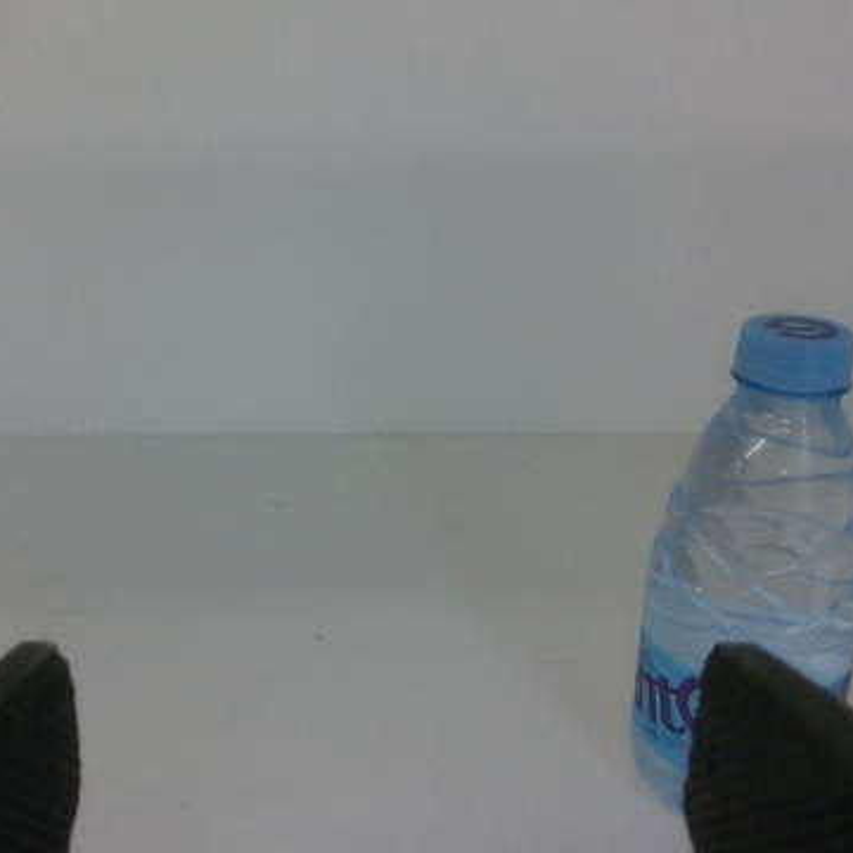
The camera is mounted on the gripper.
[request] Which way should I jog the tool to line it up with the bottle, left or right?
[reply] Right.
[request] How far does the hand have to reach forward to get level with the bottle? Round it. Say it as you would aloud.
[reply] Eighteen centimetres.
